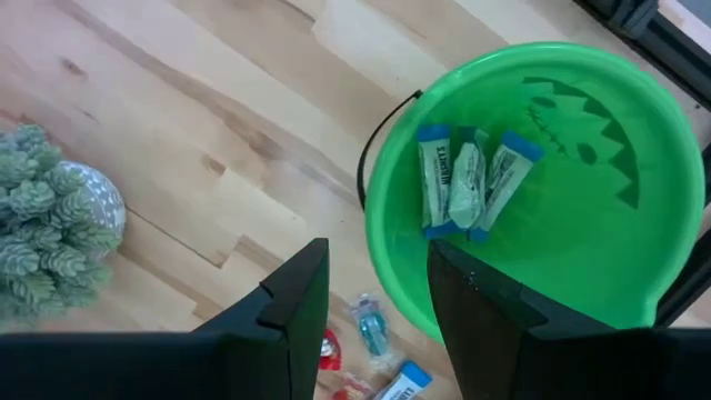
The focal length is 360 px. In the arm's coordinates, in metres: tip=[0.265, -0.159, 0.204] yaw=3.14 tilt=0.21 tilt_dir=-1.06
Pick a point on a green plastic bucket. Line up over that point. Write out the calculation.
Green plastic bucket: at (596, 229)
Going straight down, the gripper lands at: (390, 207)
Offset right in the image ~ 0.134 m
Offset up in the image ~ -0.024 m
Image right, in the arm's axes = (cos(yaw), sin(yaw)) = (cos(3.14), sin(3.14)) = (-1.000, 0.002)
Image up, in the arm's axes = (-sin(yaw), cos(yaw)) = (-0.002, -1.000)
Move = offset right * image right + offset up * image up = 0.134 * (-1.000, 0.002) + (-0.024) * (-0.002, -1.000) = (-0.134, 0.024) m
New position = tip + move = (0.265, -0.159) + (-0.134, 0.024) = (0.131, -0.135) m
Length of the move = sqrt((-0.134)**2 + 0.024**2) = 0.136 m
Lined up to begin with (within 0.02 m)? 0.136 >= 0.02, so no
